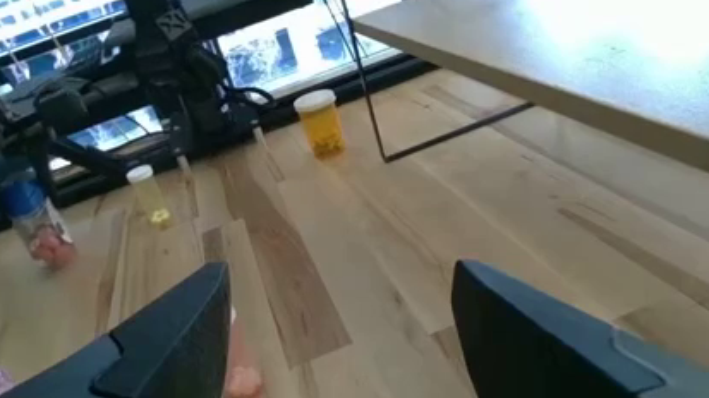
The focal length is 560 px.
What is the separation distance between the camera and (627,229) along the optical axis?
389mm

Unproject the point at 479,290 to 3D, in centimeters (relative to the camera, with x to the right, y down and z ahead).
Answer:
(2.1, 1.5, 9.5)

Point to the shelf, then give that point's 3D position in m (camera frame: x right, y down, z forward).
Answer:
[630,23], at (0.140, -0.090, 0.295)

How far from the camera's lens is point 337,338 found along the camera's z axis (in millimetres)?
362

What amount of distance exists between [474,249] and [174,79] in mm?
445

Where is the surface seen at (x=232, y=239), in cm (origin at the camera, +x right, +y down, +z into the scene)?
(-11.4, 3.8, 51.2)

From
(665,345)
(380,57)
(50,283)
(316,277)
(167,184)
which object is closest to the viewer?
(665,345)

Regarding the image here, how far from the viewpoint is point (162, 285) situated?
1.550ft

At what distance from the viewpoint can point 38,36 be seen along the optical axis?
3.08 meters

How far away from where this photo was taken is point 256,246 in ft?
1.61

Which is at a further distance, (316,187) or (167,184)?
(167,184)

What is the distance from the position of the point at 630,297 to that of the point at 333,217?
9.69 inches

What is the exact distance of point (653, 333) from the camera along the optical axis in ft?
1.02

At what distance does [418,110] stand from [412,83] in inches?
4.01

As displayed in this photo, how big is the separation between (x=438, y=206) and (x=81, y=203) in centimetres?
48.7

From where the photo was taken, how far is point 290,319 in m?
0.39

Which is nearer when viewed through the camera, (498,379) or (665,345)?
(498,379)

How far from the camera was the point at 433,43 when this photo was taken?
355 mm
